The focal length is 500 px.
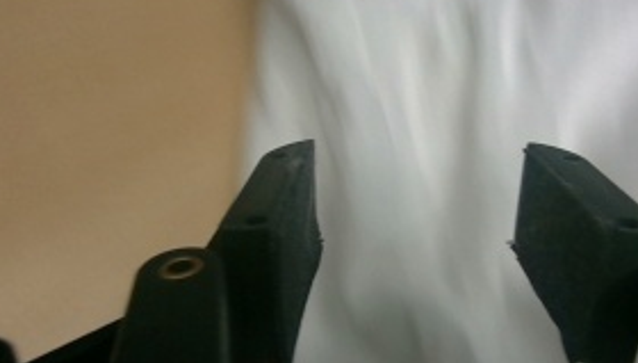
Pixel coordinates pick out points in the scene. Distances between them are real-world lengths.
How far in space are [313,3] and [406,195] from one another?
111mm

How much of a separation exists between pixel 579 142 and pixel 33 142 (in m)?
0.228

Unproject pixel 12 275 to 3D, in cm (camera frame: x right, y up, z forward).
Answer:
(-9.9, -3.0, 17.3)

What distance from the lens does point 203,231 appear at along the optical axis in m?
0.180

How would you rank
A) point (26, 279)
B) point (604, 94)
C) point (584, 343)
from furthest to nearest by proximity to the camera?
point (604, 94), point (26, 279), point (584, 343)

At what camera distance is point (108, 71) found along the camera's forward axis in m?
0.227

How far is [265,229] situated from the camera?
0.247ft

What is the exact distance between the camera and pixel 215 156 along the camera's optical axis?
7.84 inches

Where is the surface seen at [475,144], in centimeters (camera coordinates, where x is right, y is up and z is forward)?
(6.7, 1.6, 20.6)

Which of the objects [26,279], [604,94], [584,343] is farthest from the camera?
[604,94]

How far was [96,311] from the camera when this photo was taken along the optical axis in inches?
6.51

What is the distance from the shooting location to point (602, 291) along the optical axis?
6.8 cm

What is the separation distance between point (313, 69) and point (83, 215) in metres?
0.108

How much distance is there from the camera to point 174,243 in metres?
0.179

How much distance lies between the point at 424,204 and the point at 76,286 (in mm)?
125

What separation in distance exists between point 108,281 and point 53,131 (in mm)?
73

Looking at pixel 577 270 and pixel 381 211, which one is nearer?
pixel 577 270

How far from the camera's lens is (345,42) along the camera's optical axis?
228 mm

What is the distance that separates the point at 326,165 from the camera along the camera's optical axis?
202 mm

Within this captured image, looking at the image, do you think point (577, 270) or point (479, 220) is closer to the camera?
point (577, 270)

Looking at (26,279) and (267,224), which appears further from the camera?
(26,279)

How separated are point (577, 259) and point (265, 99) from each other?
0.530 feet

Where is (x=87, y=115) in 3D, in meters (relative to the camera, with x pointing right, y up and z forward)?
(-0.094, 0.027, 0.212)
